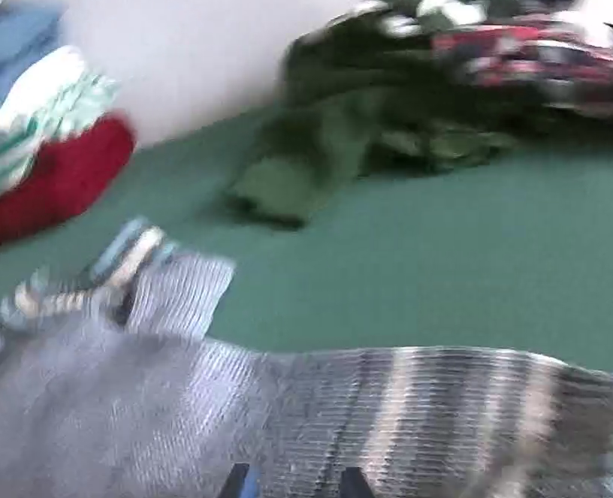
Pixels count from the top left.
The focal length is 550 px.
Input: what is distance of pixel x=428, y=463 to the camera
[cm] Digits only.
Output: 16.7
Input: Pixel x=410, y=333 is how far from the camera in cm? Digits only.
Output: 22.7
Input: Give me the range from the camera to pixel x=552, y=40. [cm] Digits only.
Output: 32.5
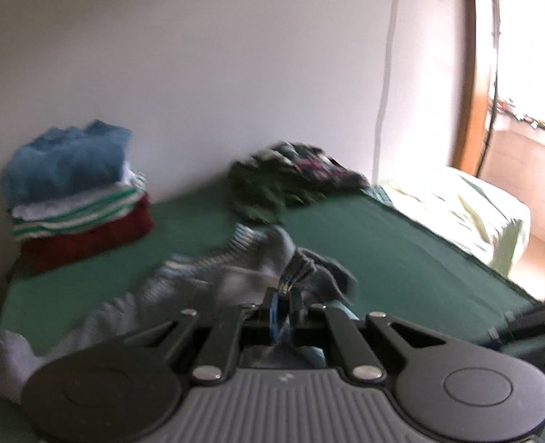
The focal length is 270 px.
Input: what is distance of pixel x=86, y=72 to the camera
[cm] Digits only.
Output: 37.9
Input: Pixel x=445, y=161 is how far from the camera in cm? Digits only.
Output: 113.3
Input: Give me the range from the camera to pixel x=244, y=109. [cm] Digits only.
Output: 59.5
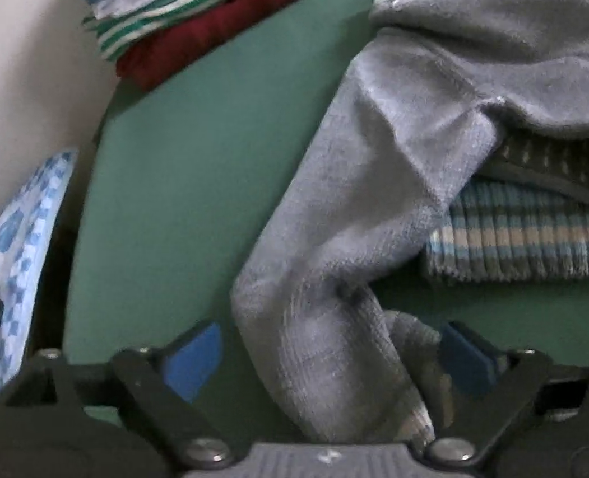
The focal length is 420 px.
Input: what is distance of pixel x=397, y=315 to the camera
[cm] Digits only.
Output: 17.3
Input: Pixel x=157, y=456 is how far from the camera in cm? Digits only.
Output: 5.8
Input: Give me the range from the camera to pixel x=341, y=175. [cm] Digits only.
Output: 23.2
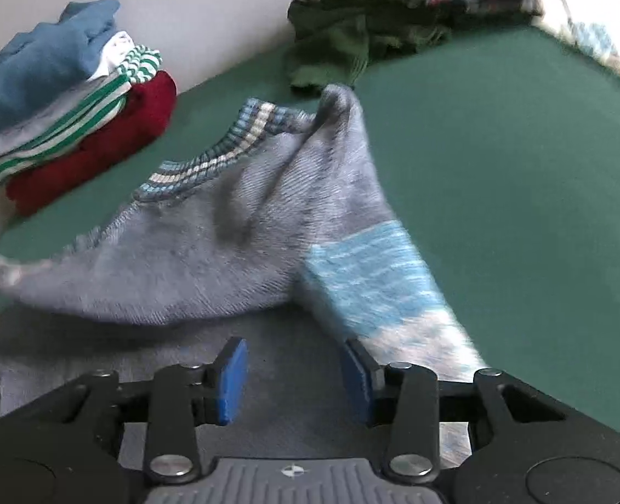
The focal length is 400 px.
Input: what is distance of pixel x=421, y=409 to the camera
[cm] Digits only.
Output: 7.5
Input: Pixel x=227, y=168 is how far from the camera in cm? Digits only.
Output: 30.8
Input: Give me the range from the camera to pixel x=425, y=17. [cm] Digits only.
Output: 36.0
